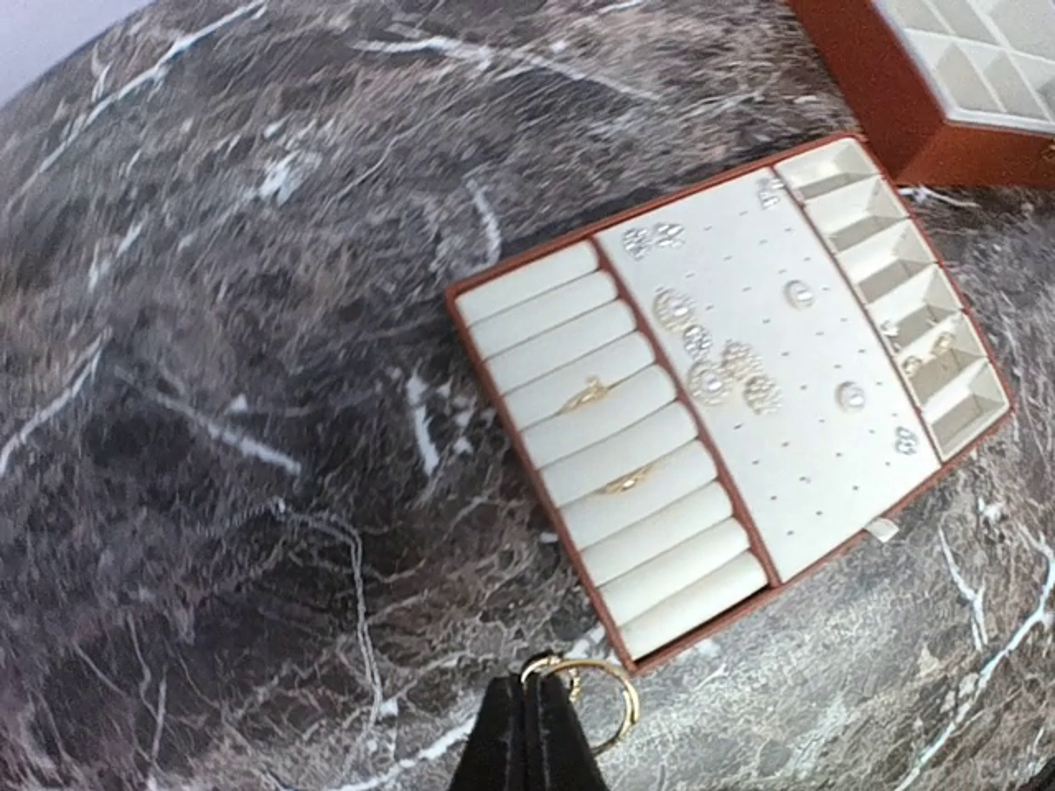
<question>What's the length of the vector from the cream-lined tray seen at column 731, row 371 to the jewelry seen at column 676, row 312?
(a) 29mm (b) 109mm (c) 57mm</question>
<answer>(a) 29mm</answer>
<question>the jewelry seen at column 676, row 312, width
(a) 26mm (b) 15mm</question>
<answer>(b) 15mm</answer>
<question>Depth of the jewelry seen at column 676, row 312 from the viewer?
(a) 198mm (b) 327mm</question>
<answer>(a) 198mm</answer>
